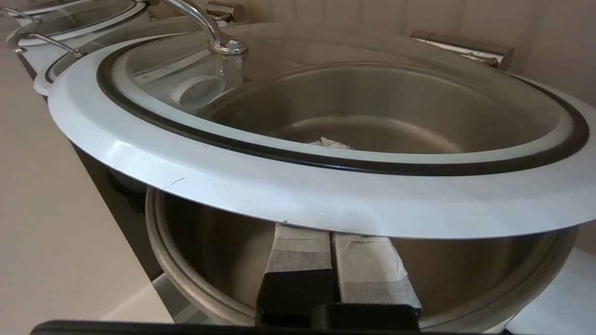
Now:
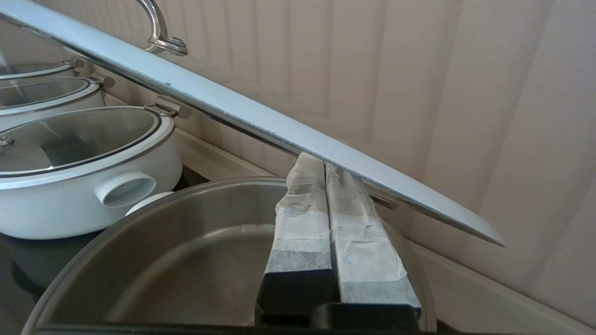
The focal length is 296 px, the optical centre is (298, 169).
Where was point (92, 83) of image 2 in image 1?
[138, 1]
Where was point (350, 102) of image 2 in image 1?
out of view
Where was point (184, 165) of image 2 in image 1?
[245, 75]
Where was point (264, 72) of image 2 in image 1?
out of view
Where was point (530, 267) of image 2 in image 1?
out of view
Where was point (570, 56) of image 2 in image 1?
out of view
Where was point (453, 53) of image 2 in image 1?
out of view
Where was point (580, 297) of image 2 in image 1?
out of view
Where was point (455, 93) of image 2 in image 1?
out of view
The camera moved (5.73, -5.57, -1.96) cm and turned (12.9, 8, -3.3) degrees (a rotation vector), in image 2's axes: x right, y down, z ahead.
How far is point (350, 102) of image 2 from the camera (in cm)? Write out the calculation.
Same point in image 1: out of view, so can't triangulate
Estimated depth ≈ 38.4 cm
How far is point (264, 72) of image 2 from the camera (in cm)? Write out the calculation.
Same point in image 1: out of view, so can't triangulate
Estimated depth ≈ 46.5 cm
